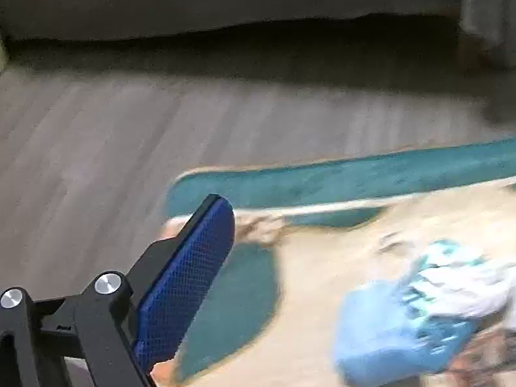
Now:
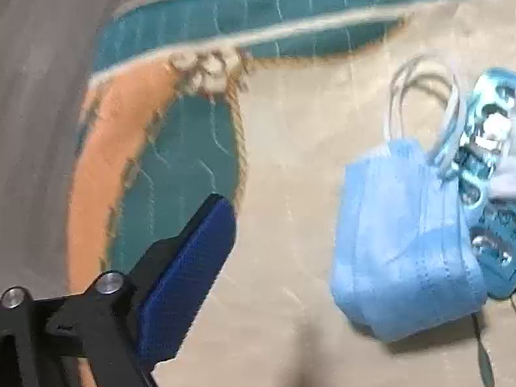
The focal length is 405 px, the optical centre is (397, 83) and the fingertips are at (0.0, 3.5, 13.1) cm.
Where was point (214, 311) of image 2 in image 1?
[253, 370]
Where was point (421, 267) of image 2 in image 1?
[387, 345]
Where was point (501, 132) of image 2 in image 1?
[438, 279]
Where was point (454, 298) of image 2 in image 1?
[407, 365]
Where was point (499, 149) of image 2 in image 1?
[436, 288]
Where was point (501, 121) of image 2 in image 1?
[438, 272]
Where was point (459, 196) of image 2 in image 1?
[409, 314]
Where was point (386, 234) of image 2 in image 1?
[366, 328]
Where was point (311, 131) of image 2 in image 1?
[325, 272]
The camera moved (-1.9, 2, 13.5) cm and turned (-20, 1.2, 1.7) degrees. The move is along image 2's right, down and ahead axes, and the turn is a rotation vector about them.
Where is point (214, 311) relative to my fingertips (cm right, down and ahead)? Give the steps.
In image 1: (253, 370)
Lens distortion: too large to triangulate
Estimated depth ≈ 14.9 cm
Right of the camera ≈ -8.4 cm
Down from the camera ≈ 10.4 cm
Offset = (right, down, depth) - fingertips = (-8.4, 10.4, 14.9) - (0.0, 3.5, 13.1) = (-8.4, 6.9, 1.8) cm
Between the fingers? no
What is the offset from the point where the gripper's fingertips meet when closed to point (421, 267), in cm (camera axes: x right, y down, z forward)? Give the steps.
In image 1: (387, 345)
Lens distortion: too large to triangulate
Estimated depth ≈ 13.2 cm
Right of the camera ≈ 0.8 cm
Down from the camera ≈ 6.5 cm
Offset = (right, down, depth) - fingertips = (0.8, 6.5, 13.2) - (0.0, 3.5, 13.1) = (0.8, 3.0, 0.1) cm
Between the fingers? no
